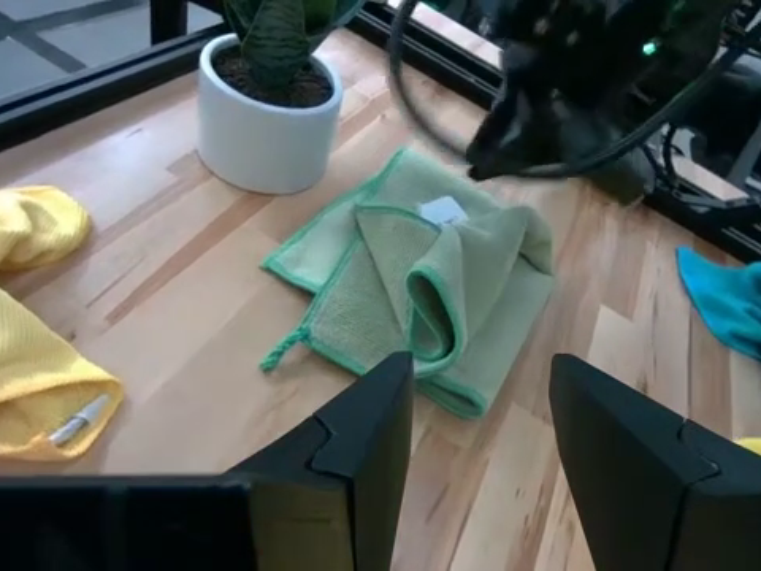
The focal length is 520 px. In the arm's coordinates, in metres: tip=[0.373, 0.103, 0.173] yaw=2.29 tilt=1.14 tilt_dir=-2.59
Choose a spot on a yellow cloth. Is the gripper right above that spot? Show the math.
Yellow cloth: pixel (16, 381)
Going straight down, the gripper lands: below the image
Error right in the image ≈ -0.151 m
Error up in the image ≈ 0.059 m
Image right, in the arm's axes = (cos(yaw), sin(yaw)) = (cos(2.29), sin(2.29)) = (-0.659, 0.752)
Image up, in the arm's axes = (-sin(yaw), cos(yaw)) = (-0.752, -0.659)
Move = error right × image right + error up × image up = -0.151 × (-0.659, 0.752) + 0.059 × (-0.752, -0.659) = (0.055, -0.152) m
Goal = tip + move = (0.373, 0.103) + (0.055, -0.152) = (0.428, -0.049) m
Length of the move = √(0.055² + (-0.152)²) = 0.162 m
Lined up (within 0.02 m)? 0.162 ≥ 0.02, so no
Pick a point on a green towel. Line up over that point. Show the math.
Green towel: pixel (403, 248)
Going straight down, the gripper lands: below the image
Error right in the image ≈ 0.017 m
Error up in the image ≈ 0.218 m
Image right, in the arm's axes = (cos(yaw), sin(yaw)) = (cos(2.29), sin(2.29)) = (-0.659, 0.752)
Image up, in the arm's axes = (-sin(yaw), cos(yaw)) = (-0.752, -0.659)
Move = error right × image right + error up × image up = 0.017 × (-0.659, 0.752) + 0.218 × (-0.752, -0.659) = (-0.175, -0.131) m
Goal = tip + move = (0.373, 0.103) + (-0.175, -0.131) = (0.198, -0.028) m
Length of the move = √((-0.175)² + (-0.131)²) = 0.219 m
Already lined up (within 0.02 m)? 0.219 ≥ 0.02, so no
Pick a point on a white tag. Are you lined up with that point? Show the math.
White tag: pixel (443, 211)
Going straight down, the gripper lands: below the image
Error right in the image ≈ 0.043 m
Error up in the image ≈ 0.259 m
Image right, in the arm's axes = (cos(yaw), sin(yaw)) = (cos(2.29), sin(2.29)) = (-0.659, 0.752)
Image up, in the arm's axes = (-sin(yaw), cos(yaw)) = (-0.752, -0.659)
Move = error right × image right + error up × image up = 0.043 × (-0.659, 0.752) + 0.259 × (-0.752, -0.659) = (-0.223, -0.138) m
Goal = tip + move = (0.373, 0.103) + (-0.223, -0.138) = (0.150, -0.035) m
Length of the move = √((-0.223)² + (-0.138)²) = 0.262 m
Lined up (within 0.02 m)? 0.262 ≥ 0.02, so no
